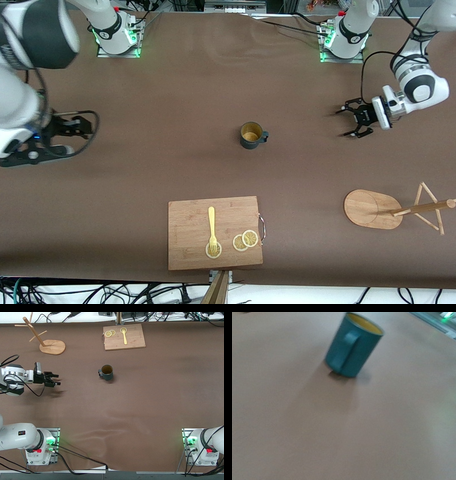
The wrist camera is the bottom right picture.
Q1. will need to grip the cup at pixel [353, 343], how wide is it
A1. 7.3 cm

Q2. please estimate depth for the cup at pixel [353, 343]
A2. 36.6 cm

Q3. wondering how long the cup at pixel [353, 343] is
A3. 12.6 cm

